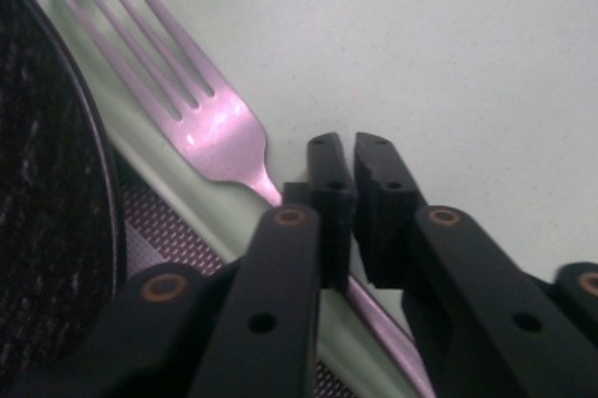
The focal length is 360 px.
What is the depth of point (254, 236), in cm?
7.4
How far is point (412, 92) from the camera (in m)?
0.12
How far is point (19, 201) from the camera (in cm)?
8.2
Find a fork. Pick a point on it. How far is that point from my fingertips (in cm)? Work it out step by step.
Where the fingertips would meet: at (338, 183), depth: about 10.8 cm
Fork: at (206, 120), depth: about 10.6 cm
Forward = object depth - fingertip depth = 10.6 - 10.8 = -0.2 cm
Right of the fingertips: about -3.9 cm
Down from the fingertips: about -1.9 cm
Straight-line distance = sqrt(forward^2 + right^2 + down^2) = sqrt((-0.2)^2 + (-3.9)^2 + (-1.9)^2) = 4.3 cm
